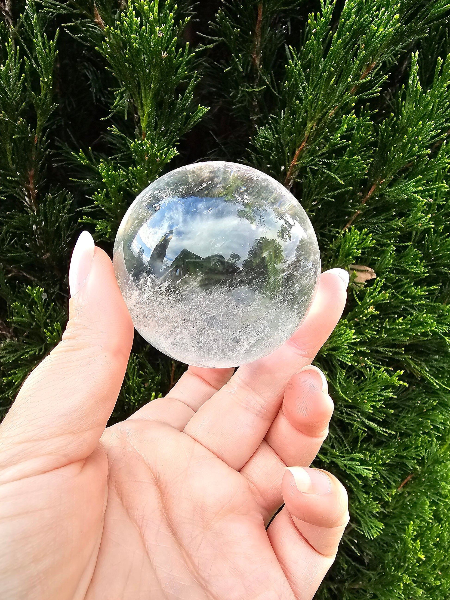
Can you tell whether the clear quartz sphere is broader than 30 mm? (Y/N)
=> Y
camera to the clear quartz sphere distance pls
=> 191 mm.
